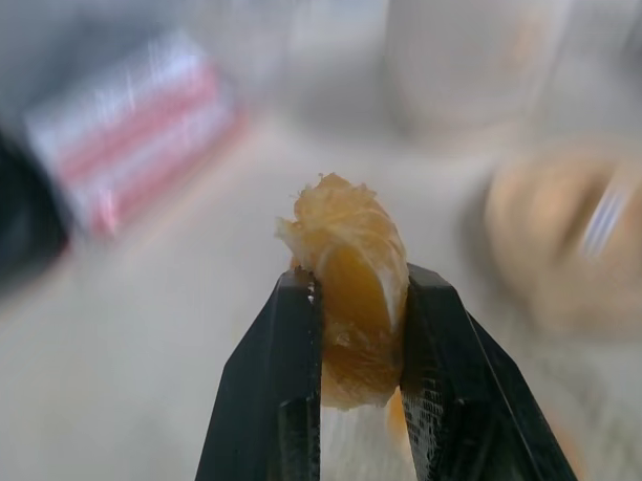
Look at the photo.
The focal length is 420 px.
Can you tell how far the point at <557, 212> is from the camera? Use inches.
10.5
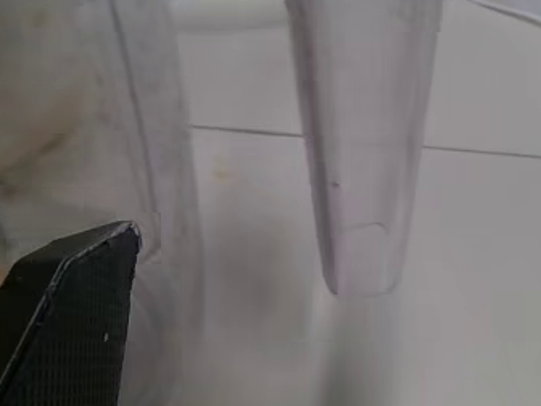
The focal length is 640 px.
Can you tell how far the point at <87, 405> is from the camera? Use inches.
3.1
